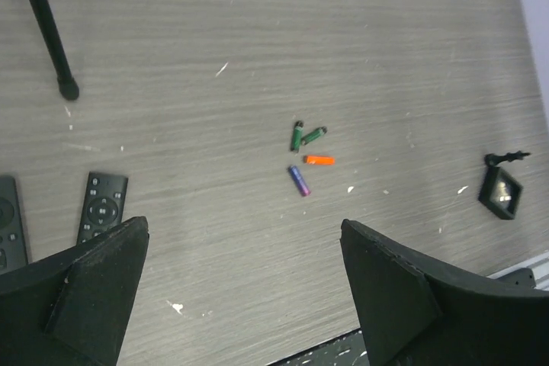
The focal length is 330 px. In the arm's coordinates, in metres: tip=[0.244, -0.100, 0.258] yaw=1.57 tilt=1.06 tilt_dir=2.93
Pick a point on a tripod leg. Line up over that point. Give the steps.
Tripod leg: at (52, 46)
Going straight down, the gripper lands at: (169, 230)
Gap right in the picture ≈ -0.119 m
Gap up in the picture ≈ 0.159 m
Picture right, in the arm's axes = (cos(yaw), sin(yaw)) = (cos(1.57), sin(1.57)) = (0.001, 1.000)
Picture up, in the arm's axes = (-sin(yaw), cos(yaw)) = (-1.000, 0.001)
Move = gap right · picture right + gap up · picture up = -0.119 · (0.001, 1.000) + 0.159 · (-1.000, 0.001) = (-0.159, -0.119) m
New position = tip + move = (0.244, -0.100) + (-0.159, -0.119) = (0.085, -0.219) m
Distance to move = √((-0.159)² + (-0.119)²) = 0.199 m
Lined up before the move (within 0.02 m)? 0.199 ≥ 0.02, so no
